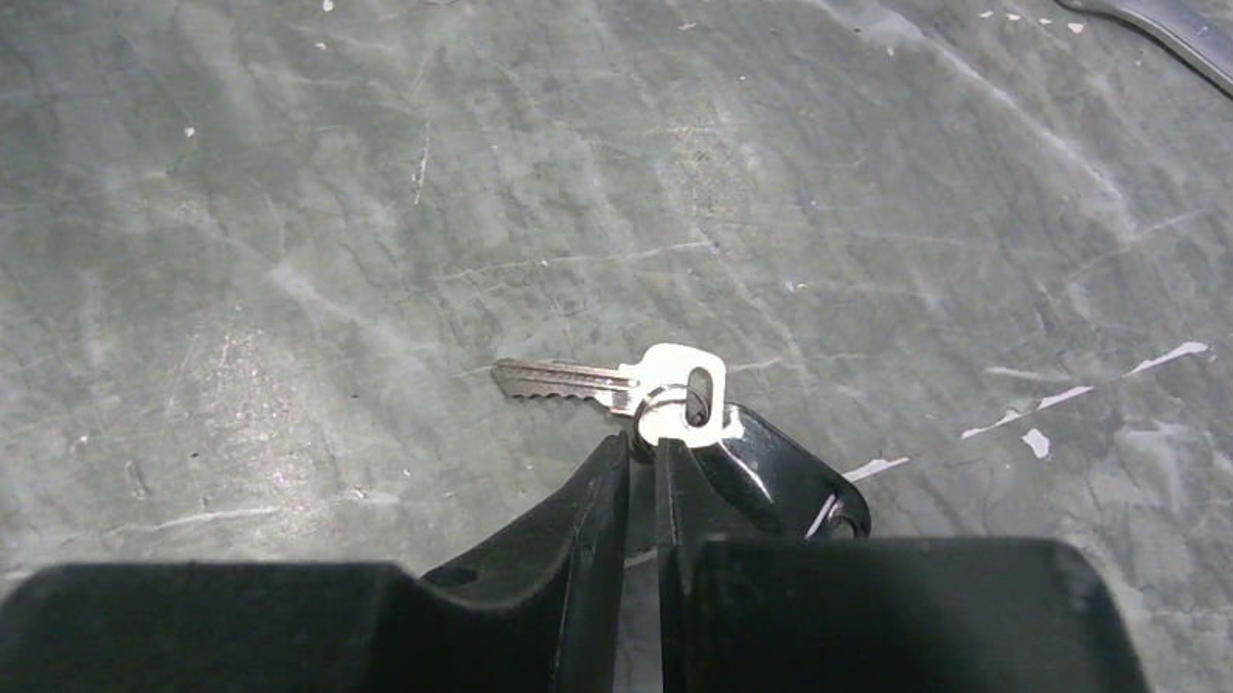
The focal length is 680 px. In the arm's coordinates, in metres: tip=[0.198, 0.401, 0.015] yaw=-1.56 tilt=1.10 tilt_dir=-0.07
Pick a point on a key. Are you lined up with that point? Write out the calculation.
Key: at (656, 379)
Where the gripper would land if it went straight down: (641, 457)
Offset right in the image ≈ 0.003 m
Offset up in the image ≈ 0.017 m
Image right, in the arm's axes = (cos(yaw), sin(yaw)) = (cos(-1.56), sin(-1.56)) = (0.011, -1.000)
Image up, in the arm's axes = (-sin(yaw), cos(yaw)) = (1.000, 0.011)
Move = offset right · image right + offset up · image up = 0.003 · (0.011, -1.000) + 0.017 · (1.000, 0.011) = (0.017, -0.003) m
New position = tip + move = (0.198, 0.401) + (0.017, -0.003) = (0.215, 0.398) m
Distance to move = √(0.017² + (-0.003)²) = 0.017 m
Lined up (within 0.02 m)? 0.017 < 0.02, so yes
